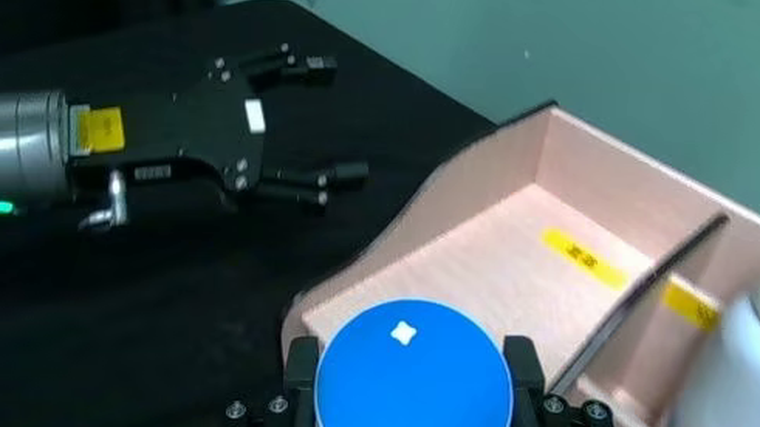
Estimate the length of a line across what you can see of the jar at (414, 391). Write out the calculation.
Real span ≈ 4.6 cm
Endpoints: (316, 391), (511, 391)
Span in pixels = 511 - 316 = 195 px
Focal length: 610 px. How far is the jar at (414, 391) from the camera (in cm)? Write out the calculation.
Depth = focal length · real span / span in pixels = 610 · 4.6 / 195 = 14.4 cm
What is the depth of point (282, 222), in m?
0.463
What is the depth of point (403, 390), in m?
0.143
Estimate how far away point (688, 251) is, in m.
0.265
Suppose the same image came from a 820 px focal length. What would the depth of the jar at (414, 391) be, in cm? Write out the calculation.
Depth = focal length · real span / span in pixels = 820 · 4.6 / 195 = 19.3 cm
